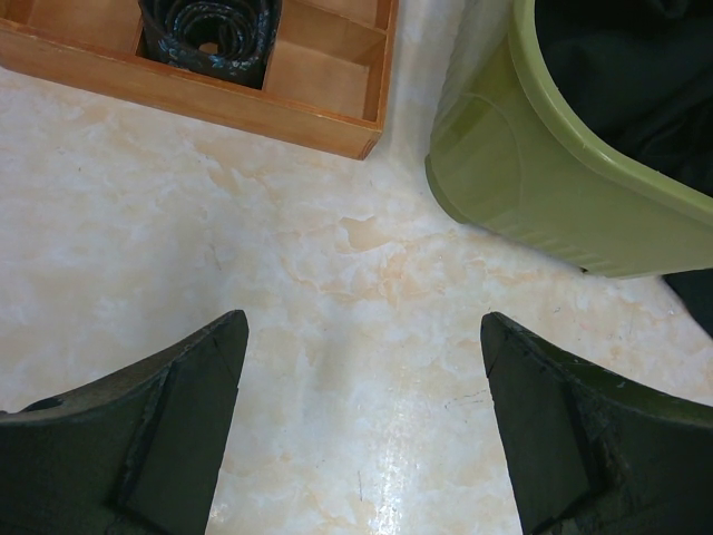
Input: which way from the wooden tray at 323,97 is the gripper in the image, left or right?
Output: right
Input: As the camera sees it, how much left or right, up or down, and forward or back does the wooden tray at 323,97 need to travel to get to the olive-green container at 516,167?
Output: right: 0.127 metres, then down: 0.080 metres, then back: 0.094 metres
